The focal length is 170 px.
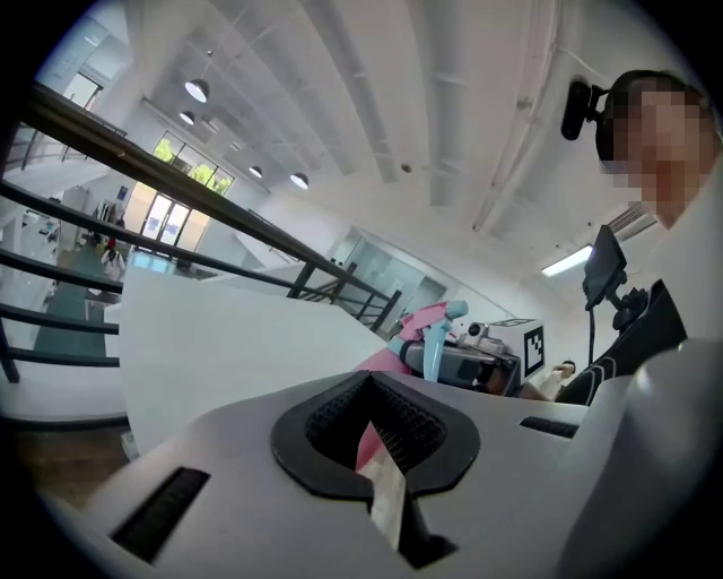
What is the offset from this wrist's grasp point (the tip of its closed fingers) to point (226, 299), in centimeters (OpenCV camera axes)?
(-47.1, -2.1, 37.2)

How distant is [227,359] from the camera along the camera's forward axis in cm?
29.5

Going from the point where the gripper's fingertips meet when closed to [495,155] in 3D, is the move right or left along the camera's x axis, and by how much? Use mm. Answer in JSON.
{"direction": "right", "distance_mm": 2025}

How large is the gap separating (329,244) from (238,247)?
15.620ft

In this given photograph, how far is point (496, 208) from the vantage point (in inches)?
101.18

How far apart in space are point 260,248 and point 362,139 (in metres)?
4.717

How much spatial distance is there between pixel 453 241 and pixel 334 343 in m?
4.078

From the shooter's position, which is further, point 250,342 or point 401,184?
point 401,184

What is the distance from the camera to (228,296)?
0.500 m

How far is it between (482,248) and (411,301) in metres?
3.060

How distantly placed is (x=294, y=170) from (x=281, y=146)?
1.298m

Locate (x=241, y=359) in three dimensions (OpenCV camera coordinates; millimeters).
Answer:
(-281, 159, 324)

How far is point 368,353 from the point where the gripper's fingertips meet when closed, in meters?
0.766

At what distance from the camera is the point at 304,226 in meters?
5.245

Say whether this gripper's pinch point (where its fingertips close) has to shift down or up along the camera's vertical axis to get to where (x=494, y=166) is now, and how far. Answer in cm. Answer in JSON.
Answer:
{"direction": "up", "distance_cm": 188.2}

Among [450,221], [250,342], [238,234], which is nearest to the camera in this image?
[250,342]

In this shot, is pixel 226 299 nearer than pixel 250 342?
No

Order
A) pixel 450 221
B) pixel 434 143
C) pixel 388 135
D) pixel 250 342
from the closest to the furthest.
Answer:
pixel 250 342 → pixel 434 143 → pixel 388 135 → pixel 450 221

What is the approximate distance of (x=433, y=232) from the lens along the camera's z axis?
13.098 ft

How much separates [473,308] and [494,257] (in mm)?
1342

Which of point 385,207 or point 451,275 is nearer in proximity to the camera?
point 451,275

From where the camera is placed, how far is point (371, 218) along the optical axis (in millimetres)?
4595

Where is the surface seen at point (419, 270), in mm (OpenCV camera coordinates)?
(1919, -645, 5742)

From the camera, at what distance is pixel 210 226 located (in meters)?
5.158

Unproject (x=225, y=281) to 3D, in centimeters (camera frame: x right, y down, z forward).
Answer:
(-160.9, -9.7, 165.6)

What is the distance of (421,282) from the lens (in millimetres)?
5957

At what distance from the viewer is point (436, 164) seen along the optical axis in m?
2.817
